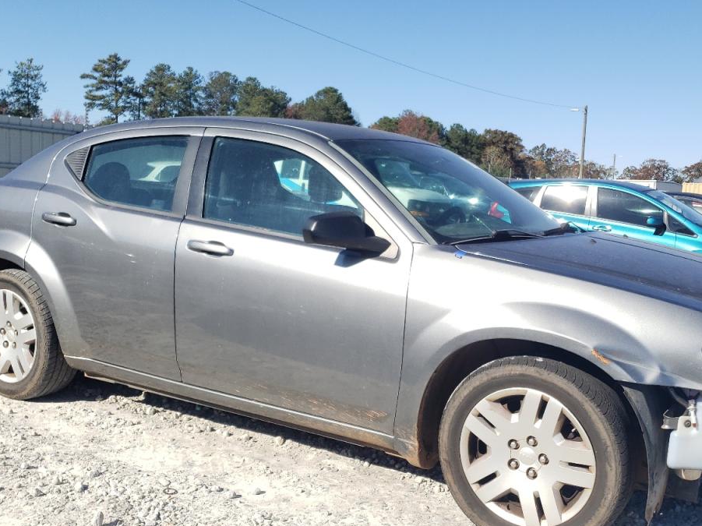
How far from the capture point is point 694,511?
357cm

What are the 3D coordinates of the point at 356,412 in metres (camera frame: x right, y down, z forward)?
(0.03, 0.69, 3.61)

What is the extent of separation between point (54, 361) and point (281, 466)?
157cm

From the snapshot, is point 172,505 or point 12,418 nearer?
point 172,505

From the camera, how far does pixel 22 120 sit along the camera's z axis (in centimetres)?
2072

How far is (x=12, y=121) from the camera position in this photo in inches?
805

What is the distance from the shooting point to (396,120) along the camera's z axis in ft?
195

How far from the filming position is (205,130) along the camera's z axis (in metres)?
4.31

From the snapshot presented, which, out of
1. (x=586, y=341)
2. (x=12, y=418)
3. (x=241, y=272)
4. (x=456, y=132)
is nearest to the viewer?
(x=586, y=341)

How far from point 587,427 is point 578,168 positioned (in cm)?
5659

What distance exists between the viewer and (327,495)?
3.68 m

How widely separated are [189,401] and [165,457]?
0.43 m

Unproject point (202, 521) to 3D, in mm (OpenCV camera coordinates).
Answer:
(-635, 1106, 3383)

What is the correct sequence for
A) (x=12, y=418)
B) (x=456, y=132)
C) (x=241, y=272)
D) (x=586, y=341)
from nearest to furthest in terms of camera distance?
(x=586, y=341) < (x=241, y=272) < (x=12, y=418) < (x=456, y=132)

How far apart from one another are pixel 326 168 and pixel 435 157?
0.85 metres

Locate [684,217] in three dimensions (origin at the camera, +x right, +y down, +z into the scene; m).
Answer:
(4.38, -0.61, 10.16)

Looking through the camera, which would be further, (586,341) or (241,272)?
(241,272)

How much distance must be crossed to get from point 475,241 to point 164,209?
5.49ft

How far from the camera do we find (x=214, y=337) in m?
3.96

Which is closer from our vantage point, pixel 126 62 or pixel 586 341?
pixel 586 341

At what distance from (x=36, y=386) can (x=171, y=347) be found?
3.66 feet

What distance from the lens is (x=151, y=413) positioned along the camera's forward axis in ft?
15.7

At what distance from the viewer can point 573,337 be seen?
304 centimetres
